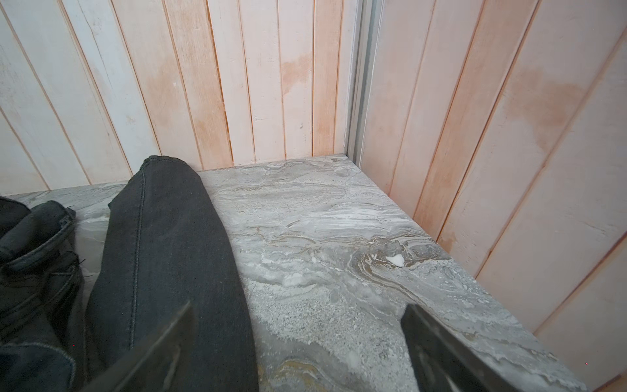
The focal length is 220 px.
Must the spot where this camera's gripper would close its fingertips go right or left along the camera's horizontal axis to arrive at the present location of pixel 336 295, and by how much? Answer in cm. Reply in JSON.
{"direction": "right", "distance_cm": 3.7}

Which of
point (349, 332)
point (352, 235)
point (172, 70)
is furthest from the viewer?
point (172, 70)

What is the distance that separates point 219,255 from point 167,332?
19.5 centimetres

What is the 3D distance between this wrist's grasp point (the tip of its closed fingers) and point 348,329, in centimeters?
13.7

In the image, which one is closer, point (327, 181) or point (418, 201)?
point (418, 201)

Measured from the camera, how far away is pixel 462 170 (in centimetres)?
28.1

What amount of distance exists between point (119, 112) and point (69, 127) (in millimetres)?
90

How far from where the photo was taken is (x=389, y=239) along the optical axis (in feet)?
0.98

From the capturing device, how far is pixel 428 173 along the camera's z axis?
337 mm

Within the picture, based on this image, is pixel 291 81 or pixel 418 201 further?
pixel 291 81

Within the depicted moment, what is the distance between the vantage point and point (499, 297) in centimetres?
25.0

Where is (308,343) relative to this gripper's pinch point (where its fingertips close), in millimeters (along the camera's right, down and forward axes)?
(6, 75, 101)

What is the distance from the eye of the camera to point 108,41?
0.35 m

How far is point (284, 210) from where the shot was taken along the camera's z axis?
35.8 centimetres

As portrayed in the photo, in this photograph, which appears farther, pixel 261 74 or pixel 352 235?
pixel 261 74

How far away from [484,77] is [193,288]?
1.244ft

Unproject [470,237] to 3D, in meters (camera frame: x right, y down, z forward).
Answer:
(0.218, 0.053, 0.280)

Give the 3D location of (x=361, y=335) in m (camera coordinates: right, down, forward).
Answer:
(0.056, 0.122, 0.201)

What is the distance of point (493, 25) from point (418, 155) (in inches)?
6.47

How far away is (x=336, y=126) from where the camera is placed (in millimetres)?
495

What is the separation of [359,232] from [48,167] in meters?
0.57

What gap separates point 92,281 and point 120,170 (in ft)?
0.91

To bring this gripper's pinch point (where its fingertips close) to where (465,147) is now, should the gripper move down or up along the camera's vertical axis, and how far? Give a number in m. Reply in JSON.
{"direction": "up", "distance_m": 0.104}

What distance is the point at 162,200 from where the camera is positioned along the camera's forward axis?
0.33 metres

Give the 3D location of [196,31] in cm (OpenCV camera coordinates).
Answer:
(-17.8, -25.6, 37.2)

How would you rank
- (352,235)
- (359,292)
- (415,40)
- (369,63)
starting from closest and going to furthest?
(359,292) < (352,235) < (415,40) < (369,63)

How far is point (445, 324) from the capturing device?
20.7cm
